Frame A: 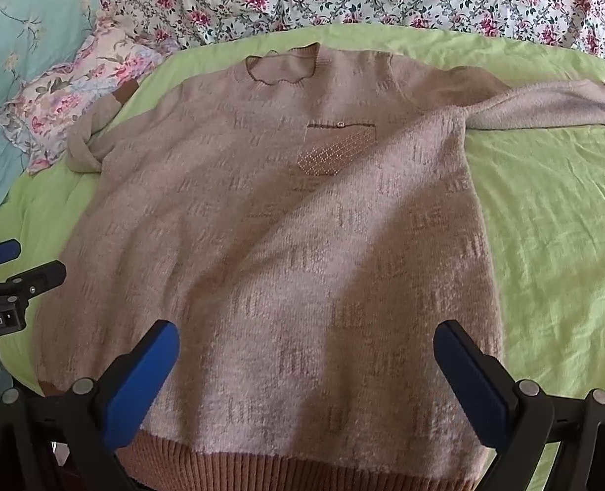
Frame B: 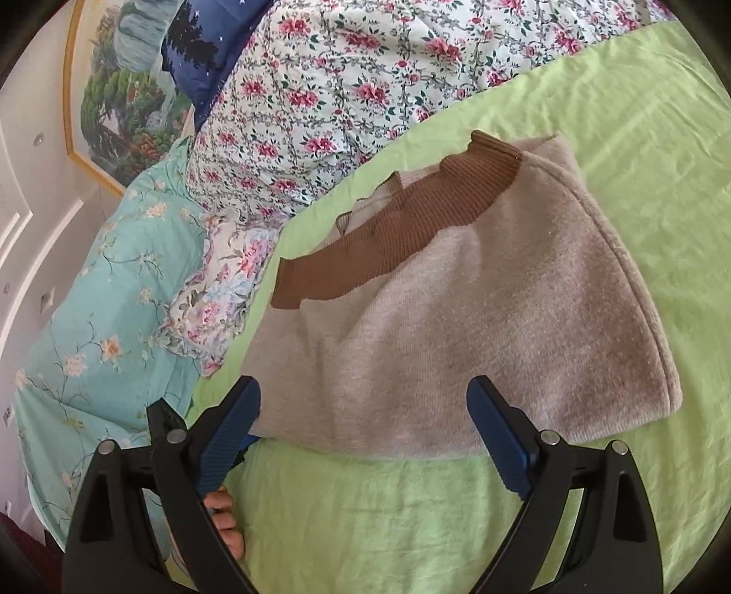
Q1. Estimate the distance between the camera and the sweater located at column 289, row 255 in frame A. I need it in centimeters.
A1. Approx. 21.1 centimetres.

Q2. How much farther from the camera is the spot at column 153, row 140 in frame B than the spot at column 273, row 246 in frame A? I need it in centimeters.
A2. 56.1 centimetres.

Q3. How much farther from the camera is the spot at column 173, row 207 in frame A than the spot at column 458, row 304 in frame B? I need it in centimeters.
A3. 10.7 centimetres.

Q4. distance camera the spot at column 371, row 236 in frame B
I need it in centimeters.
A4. Approx. 33.0 centimetres.

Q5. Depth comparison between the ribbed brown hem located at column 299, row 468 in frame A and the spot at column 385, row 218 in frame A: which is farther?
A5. The spot at column 385, row 218 in frame A.

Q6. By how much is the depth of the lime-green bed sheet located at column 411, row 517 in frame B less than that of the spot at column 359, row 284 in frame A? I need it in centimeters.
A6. 6.6 centimetres.

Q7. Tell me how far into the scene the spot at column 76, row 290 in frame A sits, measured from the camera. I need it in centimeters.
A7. Approx. 24.2 centimetres.

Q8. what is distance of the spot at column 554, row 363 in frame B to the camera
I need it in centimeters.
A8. Approx. 11.6 centimetres.

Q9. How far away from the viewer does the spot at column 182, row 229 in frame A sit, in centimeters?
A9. Approx. 27.2 centimetres.

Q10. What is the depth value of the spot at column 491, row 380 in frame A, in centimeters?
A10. Approx. 6.8 centimetres.

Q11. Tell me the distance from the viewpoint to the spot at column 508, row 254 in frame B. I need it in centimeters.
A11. Approx. 17.3 centimetres.

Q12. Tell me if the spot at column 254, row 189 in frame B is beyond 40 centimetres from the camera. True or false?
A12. True.

